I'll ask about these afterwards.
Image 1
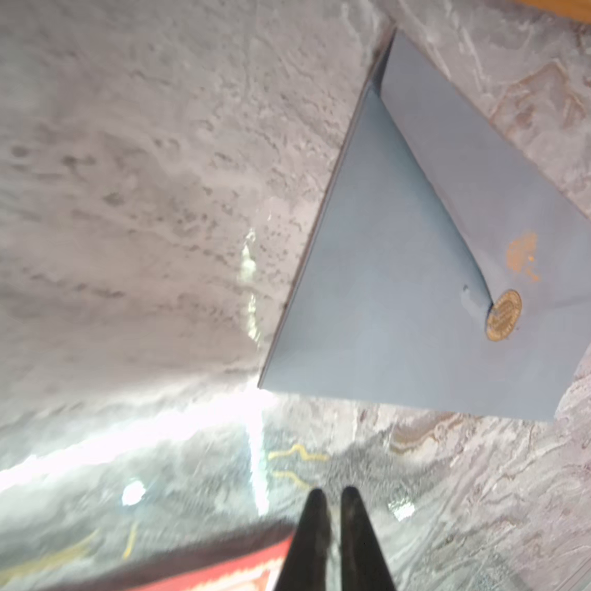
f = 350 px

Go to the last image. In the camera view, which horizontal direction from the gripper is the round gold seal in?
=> right
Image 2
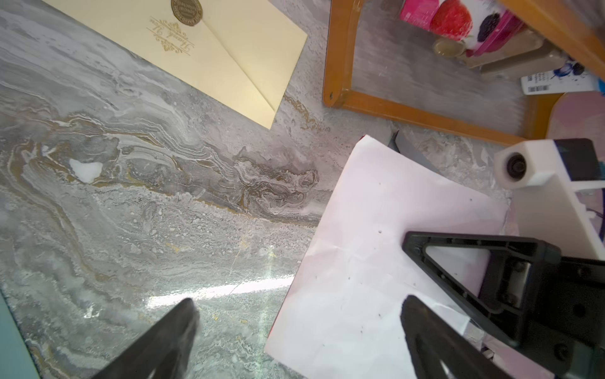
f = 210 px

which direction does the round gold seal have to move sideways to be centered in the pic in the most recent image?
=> right
